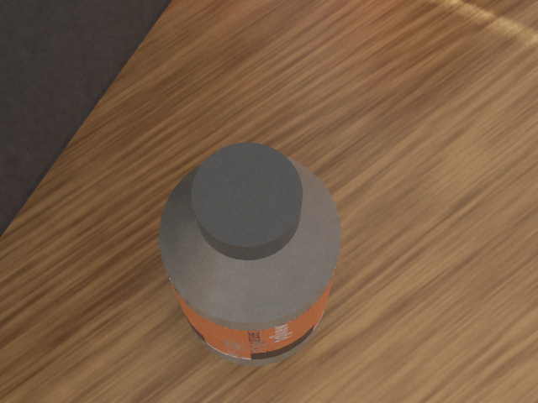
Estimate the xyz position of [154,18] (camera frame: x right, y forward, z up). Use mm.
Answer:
(-50, 375, 80)

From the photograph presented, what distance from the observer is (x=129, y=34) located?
1.153 ft

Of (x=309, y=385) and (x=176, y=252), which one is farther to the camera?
(x=309, y=385)

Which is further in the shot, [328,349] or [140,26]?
[140,26]

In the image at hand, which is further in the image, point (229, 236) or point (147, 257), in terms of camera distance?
point (147, 257)

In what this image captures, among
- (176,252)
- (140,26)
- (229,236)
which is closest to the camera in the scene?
(229,236)

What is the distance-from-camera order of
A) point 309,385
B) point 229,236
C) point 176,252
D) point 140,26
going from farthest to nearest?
1. point 140,26
2. point 309,385
3. point 176,252
4. point 229,236

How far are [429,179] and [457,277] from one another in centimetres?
4.3

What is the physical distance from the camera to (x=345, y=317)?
1.101 feet

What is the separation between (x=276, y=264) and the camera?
24.3 cm

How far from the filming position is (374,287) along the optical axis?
0.340 metres

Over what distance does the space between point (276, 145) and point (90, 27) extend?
95mm

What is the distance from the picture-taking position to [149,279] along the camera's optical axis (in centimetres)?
34.1

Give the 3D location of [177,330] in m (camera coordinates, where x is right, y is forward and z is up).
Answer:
(-0.035, 0.334, -0.050)

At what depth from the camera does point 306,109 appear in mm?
366

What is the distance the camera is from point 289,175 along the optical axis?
9.17 inches

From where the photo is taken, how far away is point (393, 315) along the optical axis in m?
0.336

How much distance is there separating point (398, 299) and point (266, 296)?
4.07 inches

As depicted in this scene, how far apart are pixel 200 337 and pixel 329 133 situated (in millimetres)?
104

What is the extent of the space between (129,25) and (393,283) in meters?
0.147

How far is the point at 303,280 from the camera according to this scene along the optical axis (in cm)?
25.2

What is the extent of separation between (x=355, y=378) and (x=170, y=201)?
0.112 m

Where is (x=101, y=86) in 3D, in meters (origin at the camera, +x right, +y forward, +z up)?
(-0.069, 0.357, 0.048)
